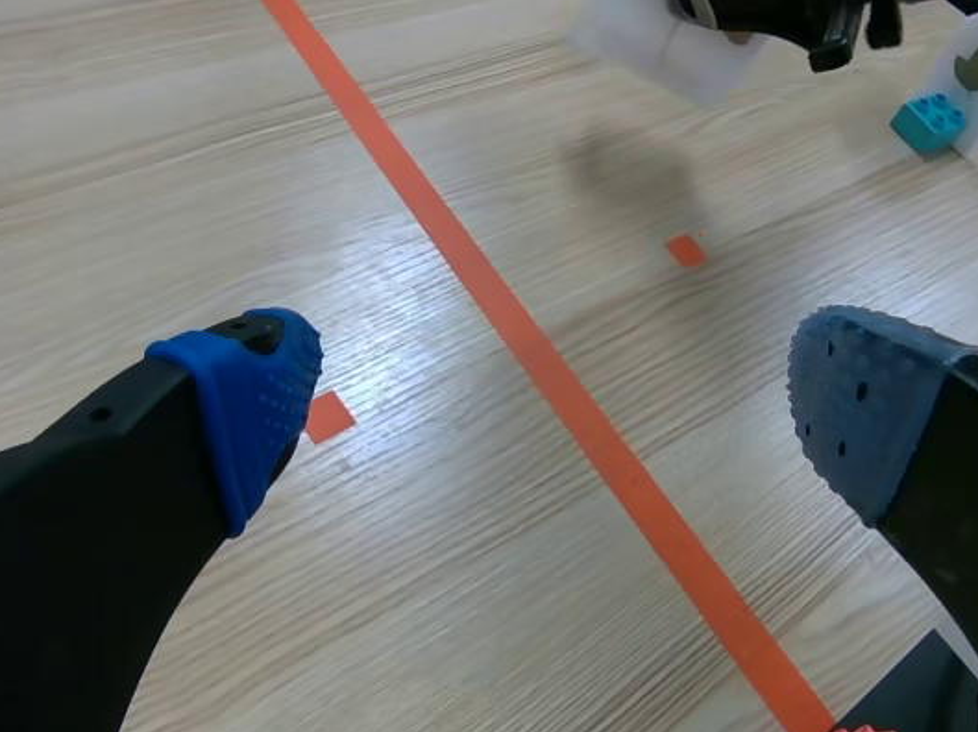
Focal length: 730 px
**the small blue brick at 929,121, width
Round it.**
approximately 4 cm

